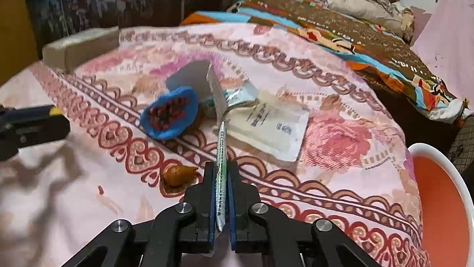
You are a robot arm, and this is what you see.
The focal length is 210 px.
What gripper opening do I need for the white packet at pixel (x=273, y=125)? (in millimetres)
60 mm
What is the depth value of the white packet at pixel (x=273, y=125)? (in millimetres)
161 mm
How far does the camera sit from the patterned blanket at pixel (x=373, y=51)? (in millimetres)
765 mm
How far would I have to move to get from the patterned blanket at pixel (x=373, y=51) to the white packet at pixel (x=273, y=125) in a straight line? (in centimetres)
99.2 cm
